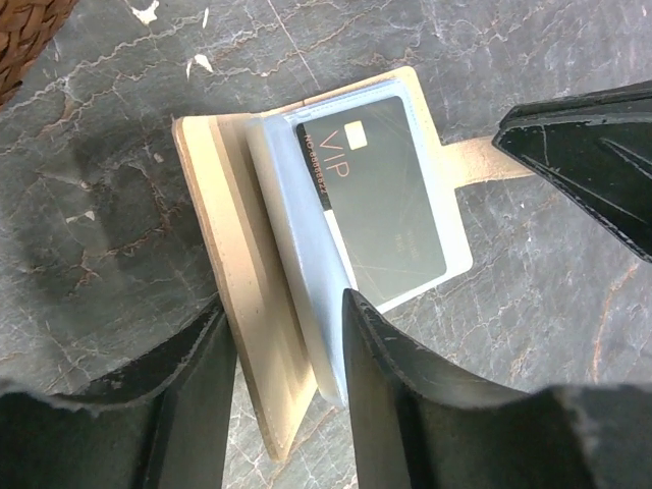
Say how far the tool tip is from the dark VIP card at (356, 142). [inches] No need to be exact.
Approx. 3 inches.

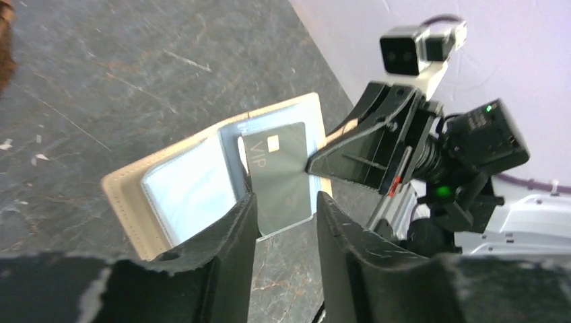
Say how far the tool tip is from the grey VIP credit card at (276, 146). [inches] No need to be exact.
Approx. 3 inches.

